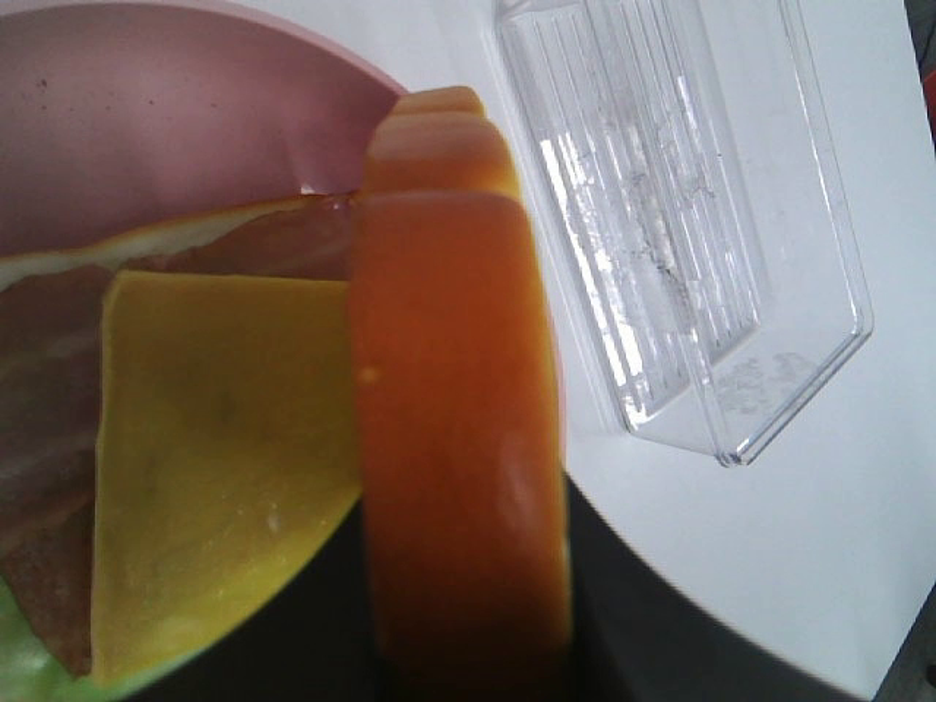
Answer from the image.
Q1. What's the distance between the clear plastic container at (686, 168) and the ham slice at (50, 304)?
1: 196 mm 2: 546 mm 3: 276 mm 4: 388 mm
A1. 3

